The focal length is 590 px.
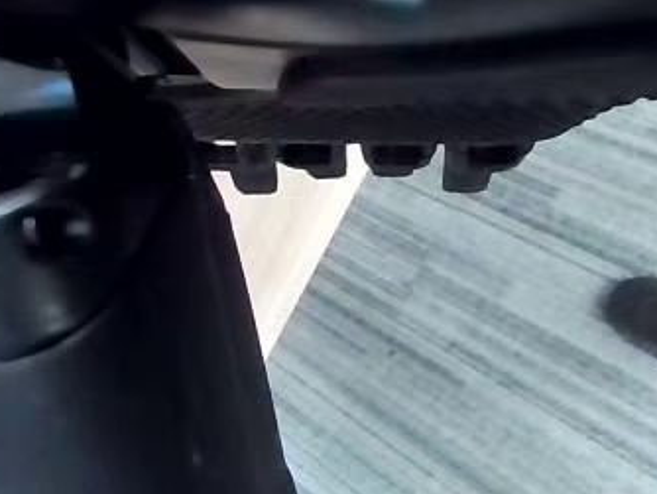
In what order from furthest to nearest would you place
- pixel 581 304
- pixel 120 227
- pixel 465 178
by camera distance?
1. pixel 581 304
2. pixel 465 178
3. pixel 120 227

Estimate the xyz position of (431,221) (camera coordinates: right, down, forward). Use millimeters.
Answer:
(115, -27, 675)

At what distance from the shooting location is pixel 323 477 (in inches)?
26.22

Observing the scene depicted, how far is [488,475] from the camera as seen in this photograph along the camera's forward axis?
594mm

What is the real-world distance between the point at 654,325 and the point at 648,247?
7.7cm

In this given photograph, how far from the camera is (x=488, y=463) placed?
23.47 inches

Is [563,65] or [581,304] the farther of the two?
[581,304]

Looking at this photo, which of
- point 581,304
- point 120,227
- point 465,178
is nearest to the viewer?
point 120,227

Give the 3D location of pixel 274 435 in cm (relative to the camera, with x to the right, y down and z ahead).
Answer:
(-0.7, 2.4, 7.4)

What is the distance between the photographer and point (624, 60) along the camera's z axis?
56 millimetres

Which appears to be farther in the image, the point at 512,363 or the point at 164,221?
the point at 512,363

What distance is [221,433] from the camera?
5.6 cm

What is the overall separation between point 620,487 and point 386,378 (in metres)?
0.24

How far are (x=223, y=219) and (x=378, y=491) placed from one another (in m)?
0.64

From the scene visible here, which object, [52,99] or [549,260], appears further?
[549,260]

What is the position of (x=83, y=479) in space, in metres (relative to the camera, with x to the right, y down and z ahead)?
(-0.019, 0.018, 0.045)

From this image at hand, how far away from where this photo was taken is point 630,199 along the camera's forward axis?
59.4cm

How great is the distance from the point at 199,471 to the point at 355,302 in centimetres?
64.5

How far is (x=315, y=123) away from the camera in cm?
7.5

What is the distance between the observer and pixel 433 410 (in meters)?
0.63

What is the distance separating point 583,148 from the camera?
62.2 centimetres

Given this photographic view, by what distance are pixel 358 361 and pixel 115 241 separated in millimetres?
647

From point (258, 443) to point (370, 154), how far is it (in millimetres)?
49
